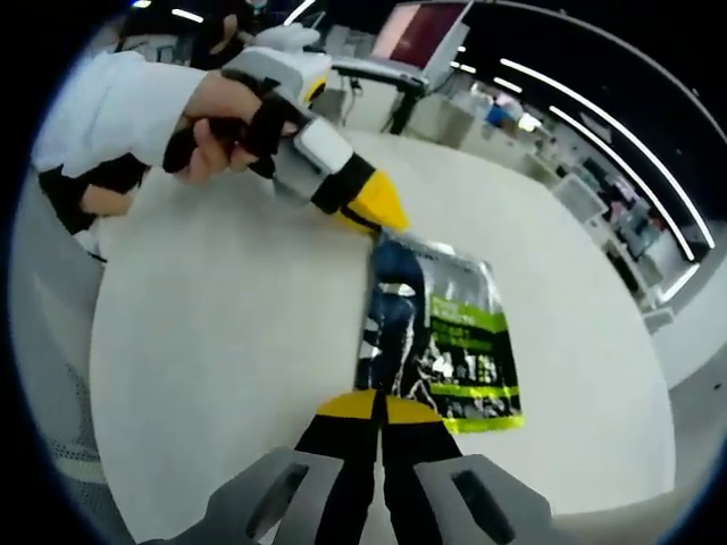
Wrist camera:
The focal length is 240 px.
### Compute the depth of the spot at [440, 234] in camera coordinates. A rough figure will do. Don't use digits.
Twenty-three centimetres

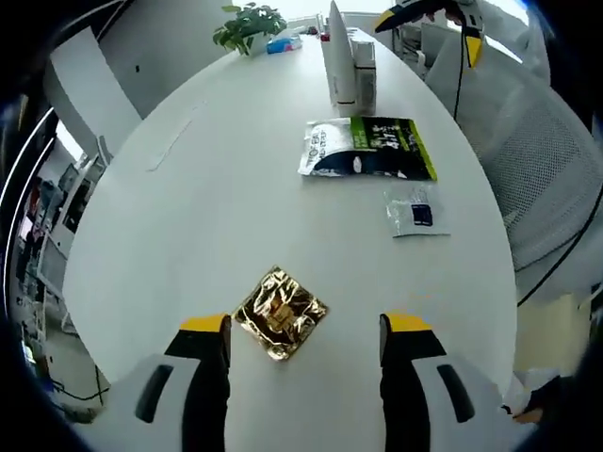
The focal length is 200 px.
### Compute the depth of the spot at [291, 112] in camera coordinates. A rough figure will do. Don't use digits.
Thirty centimetres

